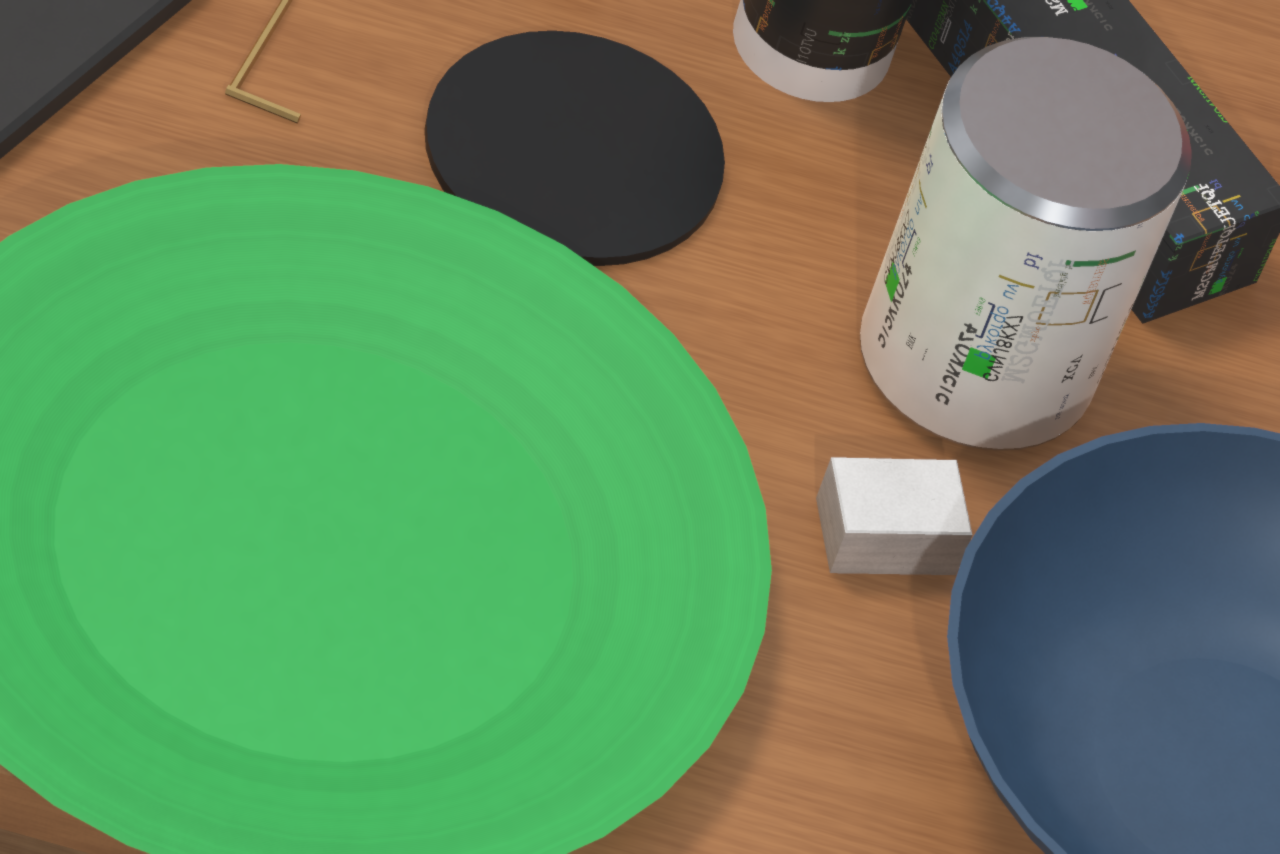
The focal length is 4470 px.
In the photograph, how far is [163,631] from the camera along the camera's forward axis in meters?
1.24

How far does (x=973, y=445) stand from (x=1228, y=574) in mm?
86

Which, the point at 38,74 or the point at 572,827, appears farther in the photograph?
the point at 38,74

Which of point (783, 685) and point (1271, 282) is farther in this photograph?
point (1271, 282)

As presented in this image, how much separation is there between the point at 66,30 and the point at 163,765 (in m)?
0.27

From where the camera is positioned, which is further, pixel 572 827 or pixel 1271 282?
pixel 1271 282

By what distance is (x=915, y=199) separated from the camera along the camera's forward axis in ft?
4.27

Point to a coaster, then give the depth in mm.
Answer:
(577, 143), 1385 mm

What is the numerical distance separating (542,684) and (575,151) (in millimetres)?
205

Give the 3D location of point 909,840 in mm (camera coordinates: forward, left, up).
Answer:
(1249, -75, -116)

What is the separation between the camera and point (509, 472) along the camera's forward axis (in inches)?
51.10

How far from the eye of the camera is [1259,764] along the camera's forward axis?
1.28 metres

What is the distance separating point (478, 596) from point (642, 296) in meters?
0.13

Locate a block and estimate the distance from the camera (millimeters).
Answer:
(893, 516), 1294 millimeters

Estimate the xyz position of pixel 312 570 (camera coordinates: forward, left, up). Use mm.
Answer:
(1262, 92, -41)

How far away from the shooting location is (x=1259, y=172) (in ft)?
4.54

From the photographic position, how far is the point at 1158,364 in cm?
138.0

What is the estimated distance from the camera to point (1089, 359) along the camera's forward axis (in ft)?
4.33

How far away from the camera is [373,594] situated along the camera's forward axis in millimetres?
1261
